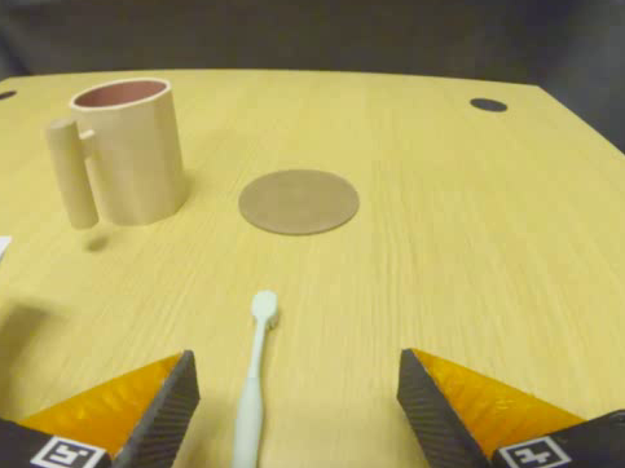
Next, the distance between point (331, 63) and point (403, 140). (Unit: inches) Digits only. -> 12
Point (3, 133) is how far from point (615, 195)? (Unit: inches) Digits only. -> 28
Is point (331, 63) farther from the camera than point (403, 140), or is it the other way around? -> point (331, 63)
Determine whether point (3, 133) or point (615, 195) is closer to the camera. -> point (615, 195)
Checking: how far is point (245, 137) from point (403, 54)? (Unit: inches) Digits only. -> 13
Give me the depth of point (604, 109). (Unit: inches) Digits only. -> 21
Depth to point (245, 137), please. (Unit: inches) Digits only. -> 16
From this vantage point, how far off is point (403, 54)? (Unit: inches) Digits only. -> 23
